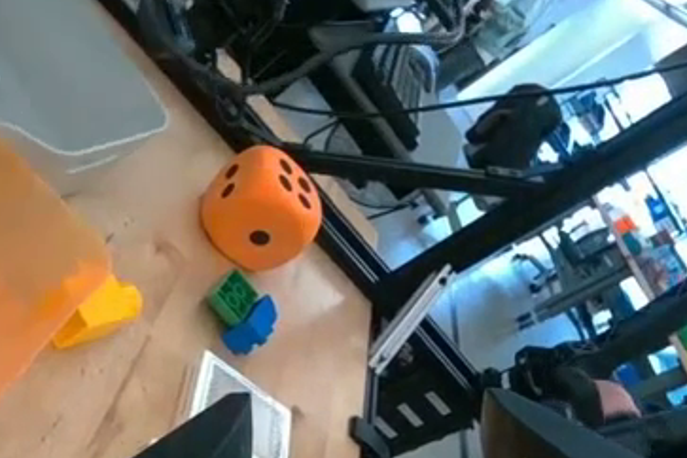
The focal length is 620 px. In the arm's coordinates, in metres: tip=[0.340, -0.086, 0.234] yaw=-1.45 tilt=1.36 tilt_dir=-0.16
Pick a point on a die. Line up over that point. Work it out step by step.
Die: pixel (262, 211)
Spot straight below the gripper: below the picture
Error right in the picture ≈ 0.112 m
Error up in the picture ≈ 0.370 m
Picture right, in the arm's axes = (cos(yaw), sin(yaw)) = (cos(-1.45), sin(-1.45)) = (0.121, -0.993)
Picture up, in the arm's axes = (-sin(yaw), cos(yaw)) = (0.993, 0.121)
Move = error right × picture right + error up × picture up = 0.112 × (0.121, -0.993) + 0.370 × (0.993, 0.121) = (0.381, -0.066) m
New position = tip + move = (0.340, -0.086) + (0.381, -0.066) = (0.721, -0.152) m
Length of the move = √(0.381² + (-0.066)²) = 0.387 m
Lined up already (within 0.02 m)? 0.387 ≥ 0.02, so no
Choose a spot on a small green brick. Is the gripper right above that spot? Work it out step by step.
Small green brick: pixel (233, 296)
Spot straight below the gripper: below the picture
Error right in the picture ≈ 0.129 m
Error up in the picture ≈ 0.305 m
Picture right, in the arm's axes = (cos(yaw), sin(yaw)) = (cos(-1.45), sin(-1.45)) = (0.121, -0.993)
Picture up, in the arm's axes = (-sin(yaw), cos(yaw)) = (0.993, 0.121)
Move = error right × picture right + error up × picture up = 0.129 × (0.121, -0.993) + 0.305 × (0.993, 0.121) = (0.318, -0.091) m
New position = tip + move = (0.340, -0.086) + (0.318, -0.091) = (0.658, -0.177) m
Length of the move = √(0.318² + (-0.091)²) = 0.331 m
Lined up (within 0.02 m)? 0.331 ≥ 0.02, so no
